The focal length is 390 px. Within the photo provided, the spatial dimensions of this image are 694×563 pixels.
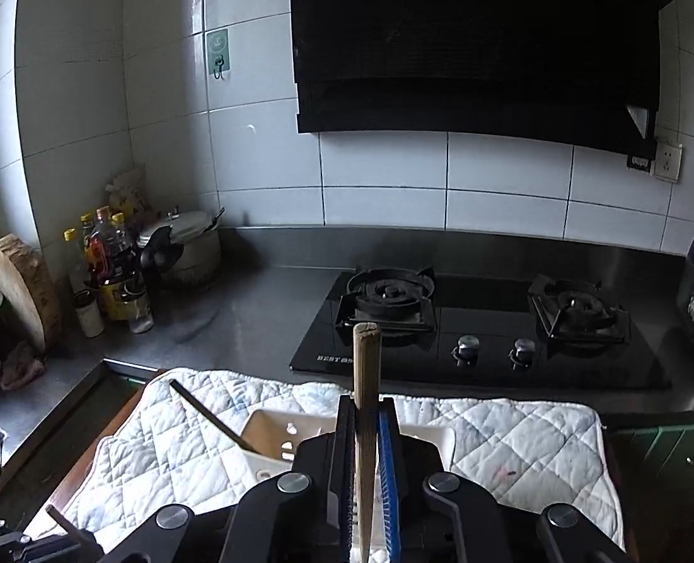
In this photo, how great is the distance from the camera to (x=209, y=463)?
0.47 m

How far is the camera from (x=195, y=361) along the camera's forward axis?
0.73 metres

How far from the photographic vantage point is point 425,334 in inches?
30.62

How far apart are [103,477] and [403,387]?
0.51m

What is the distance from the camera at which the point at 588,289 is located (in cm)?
80.3

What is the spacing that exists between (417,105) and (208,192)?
26.28 inches

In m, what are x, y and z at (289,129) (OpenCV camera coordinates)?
(-0.156, -0.415, 0.992)

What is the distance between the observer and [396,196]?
1.01 meters

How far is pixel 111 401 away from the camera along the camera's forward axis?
75.5 cm

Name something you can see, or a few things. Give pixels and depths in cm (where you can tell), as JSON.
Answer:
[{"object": "lighter chopstick", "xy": [365, 369]}, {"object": "hood", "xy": [476, 10], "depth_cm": 67.2}, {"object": "stove", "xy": [476, 325], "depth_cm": 79.5}]

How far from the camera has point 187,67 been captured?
963mm

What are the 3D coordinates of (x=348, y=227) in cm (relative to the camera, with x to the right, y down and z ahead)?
(0.5, -14.6, 104.9)

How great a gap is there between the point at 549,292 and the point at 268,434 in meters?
0.71

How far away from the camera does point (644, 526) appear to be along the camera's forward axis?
59.1 centimetres

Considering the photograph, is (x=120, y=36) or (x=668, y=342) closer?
(x=668, y=342)

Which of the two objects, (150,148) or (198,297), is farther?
(150,148)

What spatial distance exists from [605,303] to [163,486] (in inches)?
36.02

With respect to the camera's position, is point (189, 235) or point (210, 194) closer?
point (189, 235)
